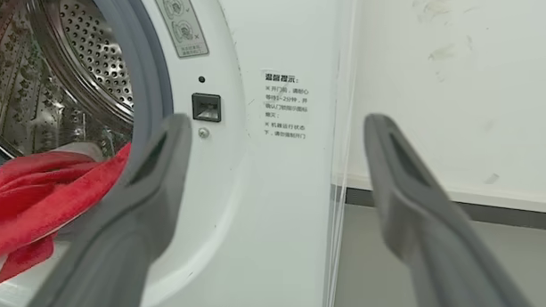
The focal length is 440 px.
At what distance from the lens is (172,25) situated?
0.315 metres

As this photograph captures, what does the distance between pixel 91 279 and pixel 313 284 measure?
1.070ft

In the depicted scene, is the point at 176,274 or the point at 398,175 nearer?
the point at 398,175

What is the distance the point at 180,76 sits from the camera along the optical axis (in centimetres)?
33.5

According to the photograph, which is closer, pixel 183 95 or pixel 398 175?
pixel 398 175

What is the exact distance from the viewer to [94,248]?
7.6cm

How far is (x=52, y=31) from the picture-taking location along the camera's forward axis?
0.797m

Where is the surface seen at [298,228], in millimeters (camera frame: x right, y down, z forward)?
(20, 58, 353)

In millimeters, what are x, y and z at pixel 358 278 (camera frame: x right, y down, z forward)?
(163, 236, 869)

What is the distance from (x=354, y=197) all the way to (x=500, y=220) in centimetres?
31.6

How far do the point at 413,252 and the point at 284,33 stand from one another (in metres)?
0.218

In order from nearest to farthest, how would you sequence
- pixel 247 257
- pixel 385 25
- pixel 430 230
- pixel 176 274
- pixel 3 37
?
1. pixel 430 230
2. pixel 247 257
3. pixel 176 274
4. pixel 3 37
5. pixel 385 25

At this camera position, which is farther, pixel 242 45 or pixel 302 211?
pixel 302 211

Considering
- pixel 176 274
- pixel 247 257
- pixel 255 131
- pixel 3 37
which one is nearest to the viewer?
pixel 255 131

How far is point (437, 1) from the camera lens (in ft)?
2.661

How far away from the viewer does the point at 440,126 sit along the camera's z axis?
3.036ft

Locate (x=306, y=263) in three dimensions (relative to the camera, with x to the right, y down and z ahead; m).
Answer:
(0.027, 0.089, 0.369)

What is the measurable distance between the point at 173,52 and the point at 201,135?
71 millimetres

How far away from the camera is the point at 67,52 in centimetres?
81.2

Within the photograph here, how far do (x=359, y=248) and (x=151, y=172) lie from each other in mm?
894

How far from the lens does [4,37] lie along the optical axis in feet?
2.352

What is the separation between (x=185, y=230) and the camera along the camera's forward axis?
1.340 feet

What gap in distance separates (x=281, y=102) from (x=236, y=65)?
4.2 centimetres
